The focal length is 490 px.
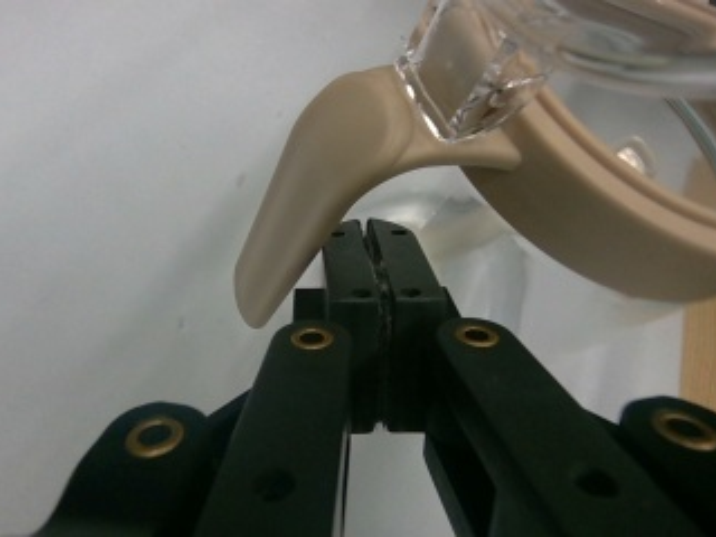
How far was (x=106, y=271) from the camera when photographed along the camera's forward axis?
13.3 centimetres

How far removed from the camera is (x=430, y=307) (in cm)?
8.5

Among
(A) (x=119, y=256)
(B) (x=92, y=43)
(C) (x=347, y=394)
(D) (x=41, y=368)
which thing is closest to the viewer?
(C) (x=347, y=394)

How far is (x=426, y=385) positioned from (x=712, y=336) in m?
0.208

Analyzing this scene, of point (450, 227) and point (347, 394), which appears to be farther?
point (450, 227)

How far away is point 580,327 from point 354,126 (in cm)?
14.6

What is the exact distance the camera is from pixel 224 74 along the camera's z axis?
18.6 centimetres

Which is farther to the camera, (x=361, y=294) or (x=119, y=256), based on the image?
(x=119, y=256)

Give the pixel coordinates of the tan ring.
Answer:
(569, 211)

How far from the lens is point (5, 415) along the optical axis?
0.109 meters

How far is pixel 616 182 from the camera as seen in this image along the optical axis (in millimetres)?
77

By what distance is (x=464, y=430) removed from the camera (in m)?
0.068

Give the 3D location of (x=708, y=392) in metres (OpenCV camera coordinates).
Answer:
(0.148, 0.053, 0.213)

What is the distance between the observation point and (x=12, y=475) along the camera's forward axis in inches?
4.10

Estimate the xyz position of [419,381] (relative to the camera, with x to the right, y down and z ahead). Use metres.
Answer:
(0.011, 0.020, 0.087)

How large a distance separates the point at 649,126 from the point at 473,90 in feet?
0.857

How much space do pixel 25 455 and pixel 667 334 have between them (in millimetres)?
227

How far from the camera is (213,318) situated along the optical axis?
0.138 meters
